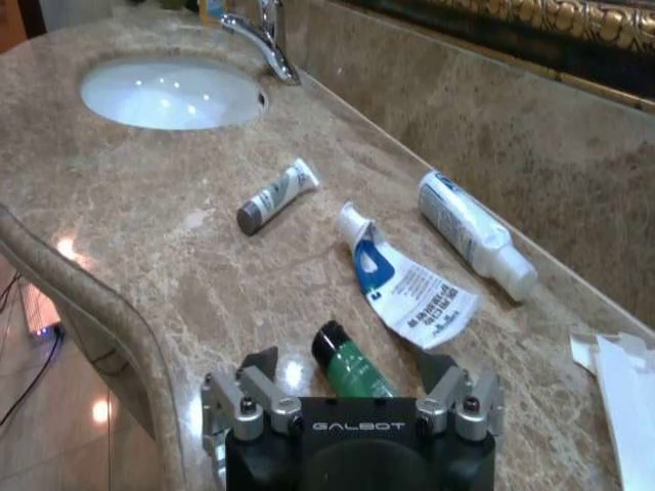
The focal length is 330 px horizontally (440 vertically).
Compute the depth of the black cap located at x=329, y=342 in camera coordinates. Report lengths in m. 0.22m
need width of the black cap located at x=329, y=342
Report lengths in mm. 17mm
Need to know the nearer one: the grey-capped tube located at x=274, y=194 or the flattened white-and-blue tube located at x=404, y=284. the flattened white-and-blue tube
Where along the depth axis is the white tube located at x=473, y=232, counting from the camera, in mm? 310mm
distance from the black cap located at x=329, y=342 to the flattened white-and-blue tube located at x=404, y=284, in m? 0.09m
